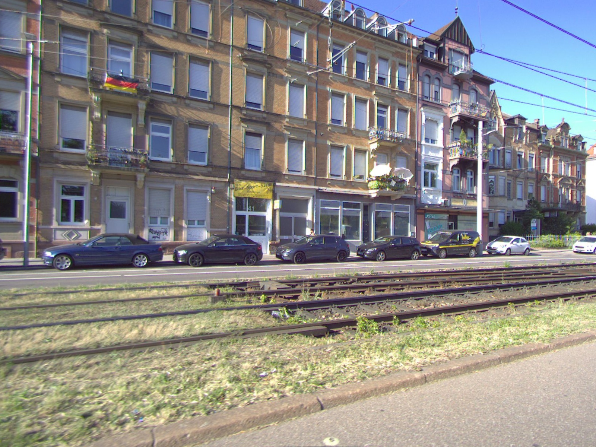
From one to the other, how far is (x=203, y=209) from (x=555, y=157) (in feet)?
161

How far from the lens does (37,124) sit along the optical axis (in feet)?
60.5

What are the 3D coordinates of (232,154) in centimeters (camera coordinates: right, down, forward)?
(-389, -403, 2247)

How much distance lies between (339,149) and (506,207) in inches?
1131

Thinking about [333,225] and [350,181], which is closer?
[350,181]

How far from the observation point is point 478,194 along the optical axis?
2717 centimetres

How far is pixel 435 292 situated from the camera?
8.40 meters

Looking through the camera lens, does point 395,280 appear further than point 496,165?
No

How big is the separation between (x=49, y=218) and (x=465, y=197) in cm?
2993

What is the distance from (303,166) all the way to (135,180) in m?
10.2

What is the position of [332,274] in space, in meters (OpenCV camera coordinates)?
(1.13, 1.60, 11.97)

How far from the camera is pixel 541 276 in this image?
11322 millimetres

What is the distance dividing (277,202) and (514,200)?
117ft

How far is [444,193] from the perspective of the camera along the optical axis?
30.5m

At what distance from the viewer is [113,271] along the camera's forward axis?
46.7ft

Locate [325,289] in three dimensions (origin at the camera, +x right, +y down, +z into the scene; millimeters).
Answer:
(661, 1504, 8683)

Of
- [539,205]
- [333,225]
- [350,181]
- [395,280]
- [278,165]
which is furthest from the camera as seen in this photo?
[539,205]

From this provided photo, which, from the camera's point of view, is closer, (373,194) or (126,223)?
(126,223)

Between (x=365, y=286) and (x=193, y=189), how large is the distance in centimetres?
1510

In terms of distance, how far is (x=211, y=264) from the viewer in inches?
676

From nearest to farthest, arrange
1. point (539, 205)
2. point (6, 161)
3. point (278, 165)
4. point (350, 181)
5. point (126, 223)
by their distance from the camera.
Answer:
1. point (6, 161)
2. point (126, 223)
3. point (278, 165)
4. point (350, 181)
5. point (539, 205)

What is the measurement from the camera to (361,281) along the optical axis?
1072cm

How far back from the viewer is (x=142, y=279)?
11.1 m
